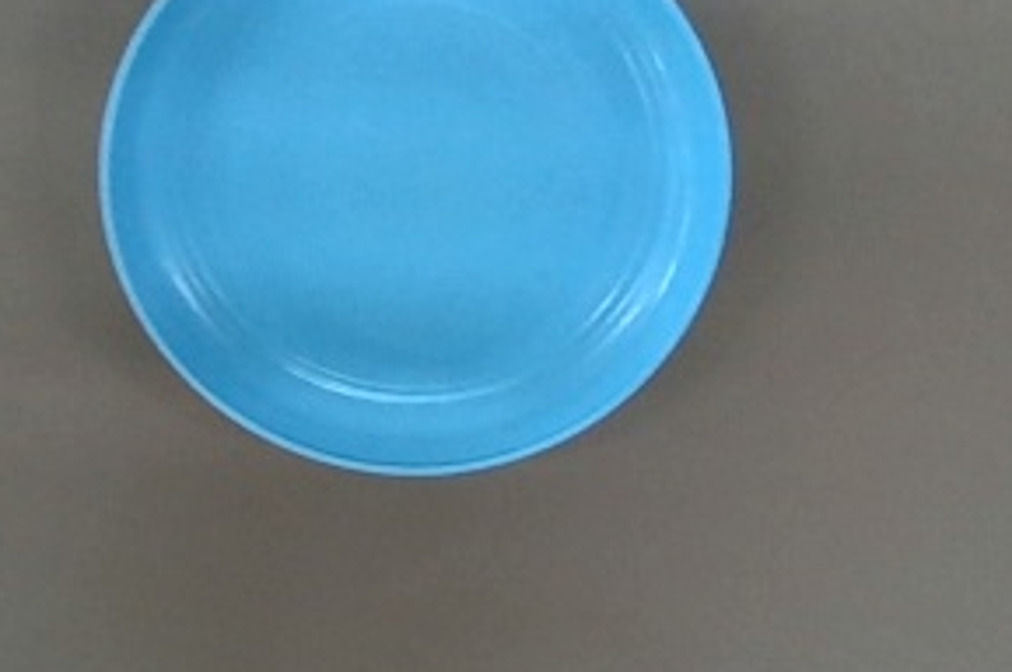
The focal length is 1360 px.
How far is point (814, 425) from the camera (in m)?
0.480
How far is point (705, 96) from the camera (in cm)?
41.5
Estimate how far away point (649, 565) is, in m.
0.499
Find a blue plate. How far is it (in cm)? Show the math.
Location: (418, 145)
Opposite edges: (103, 175), (730, 175)
Span in pixels = 730 - 103 = 627 px
Actual span ≈ 19.6 cm
Distance from the camera = focal length × actual span / span in pixels = 1360 × 19.6 / 627 = 42.5 cm
